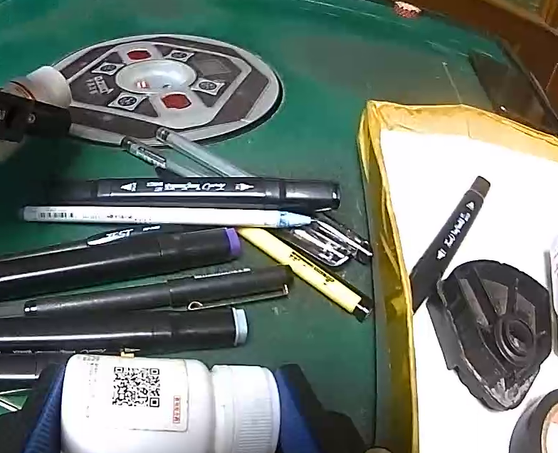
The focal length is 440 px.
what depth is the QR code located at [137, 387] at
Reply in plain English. Maybe 99 mm.
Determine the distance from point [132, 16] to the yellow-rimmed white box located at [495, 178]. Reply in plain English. Estimated: 392 mm.
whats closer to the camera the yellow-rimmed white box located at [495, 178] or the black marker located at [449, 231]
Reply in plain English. The black marker, I think.
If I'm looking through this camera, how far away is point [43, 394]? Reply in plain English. The camera is 89 mm from point [43, 394].
